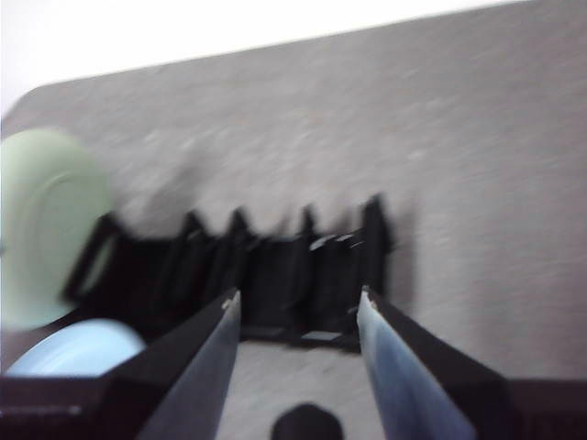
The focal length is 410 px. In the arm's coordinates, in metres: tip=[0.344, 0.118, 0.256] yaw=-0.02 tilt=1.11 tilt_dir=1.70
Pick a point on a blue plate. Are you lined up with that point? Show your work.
Blue plate: at (73, 348)
Where the gripper would land, going straight down: below the picture
Error right in the picture ~ -0.317 m
Error up in the picture ~ 0.116 m
Picture right, in the arm's axes = (cos(yaw), sin(yaw)) = (cos(-0.02), sin(-0.02)) = (1.000, -0.020)
Picture up, in the arm's axes = (-sin(yaw), cos(yaw)) = (0.020, 1.000)
Move = error right * picture right + error up * picture up = -0.317 * (1.000, -0.020) + 0.116 * (0.020, 1.000) = (-0.315, 0.122) m
New position = tip + move = (0.344, 0.118) + (-0.315, 0.122) = (0.029, 0.240) m
Length of the move = sqrt((-0.315)**2 + 0.122**2) = 0.338 m
Lined up (within 0.02 m)? 0.338 >= 0.02, so no
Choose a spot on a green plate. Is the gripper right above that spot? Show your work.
Green plate: at (42, 225)
Where the gripper would land, going straight down: below the picture
Error right in the picture ~ -0.293 m
Error up in the picture ~ 0.188 m
Picture right, in the arm's axes = (cos(yaw), sin(yaw)) = (cos(-0.02), sin(-0.02)) = (1.000, -0.020)
Picture up, in the arm's axes = (-sin(yaw), cos(yaw)) = (0.020, 1.000)
Move = error right * picture right + error up * picture up = -0.293 * (1.000, -0.020) + 0.188 * (0.020, 1.000) = (-0.289, 0.194) m
New position = tip + move = (0.344, 0.118) + (-0.289, 0.194) = (0.055, 0.312) m
Length of the move = sqrt((-0.289)**2 + 0.194**2) = 0.348 m
Lined up (within 0.02 m)? 0.348 >= 0.02, so no
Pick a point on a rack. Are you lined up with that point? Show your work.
Rack: at (274, 276)
Where the gripper would land, going straight down: below the picture
Error right in the picture ~ -0.091 m
Error up in the picture ~ 0.163 m
Picture right, in the arm's axes = (cos(yaw), sin(yaw)) = (cos(-0.02), sin(-0.02)) = (1.000, -0.020)
Picture up, in the arm's axes = (-sin(yaw), cos(yaw)) = (0.020, 1.000)
Move = error right * picture right + error up * picture up = -0.091 * (1.000, -0.020) + 0.163 * (0.020, 1.000) = (-0.088, 0.165) m
New position = tip + move = (0.344, 0.118) + (-0.088, 0.165) = (0.256, 0.283) m
Length of the move = sqrt((-0.088)**2 + 0.165**2) = 0.187 m
Lined up (within 0.02 m)? 0.187 >= 0.02, so no
